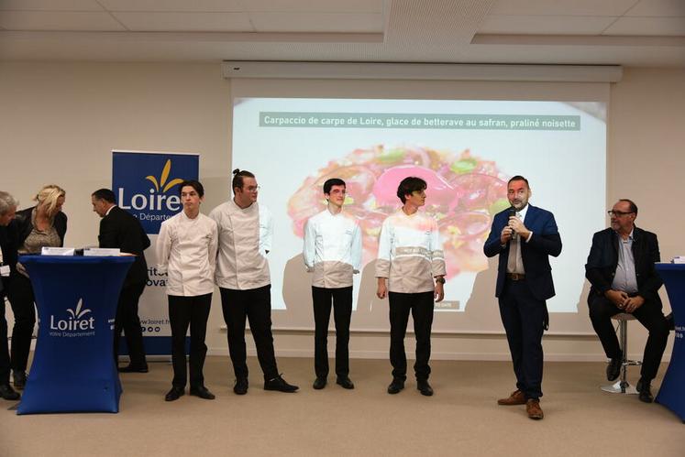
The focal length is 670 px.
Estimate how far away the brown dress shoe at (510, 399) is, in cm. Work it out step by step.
Edges: (497, 401), (526, 398)
Real size across the line of sight ≈ 22.9 cm
Size in pixels = √((526 − 497)² + (401 − 398)²) = 29 px
Distance = focal length × real size ÷ size in pixels = 670 × 22.9 ÷ 29 = 529.1 cm
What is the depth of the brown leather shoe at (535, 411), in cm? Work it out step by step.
Edges: (534, 399), (534, 420)
Real size across the line of sight ≈ 14.6 cm
Size in pixels = 420 − 399 = 21 px
Distance = focal length × real size ÷ size in pixels = 670 × 14.6 ÷ 21 = 465.8 cm
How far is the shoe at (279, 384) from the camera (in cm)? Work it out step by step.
Edges: (264, 383), (298, 387)
Real size across the line of sight ≈ 28.9 cm
Size in pixels = √((298 − 264)² + (387 − 383)²) = 34 px
Distance = focal length × real size ÷ size in pixels = 670 × 28.9 ÷ 34 = 569.5 cm
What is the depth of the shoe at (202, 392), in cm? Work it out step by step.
Edges: (189, 390), (215, 396)
Real size across the line of sight ≈ 21.0 cm
Size in pixels = √((215 − 189)² + (396 − 390)²) = 27 px
Distance = focal length × real size ÷ size in pixels = 670 × 21.0 ÷ 27 = 521.1 cm
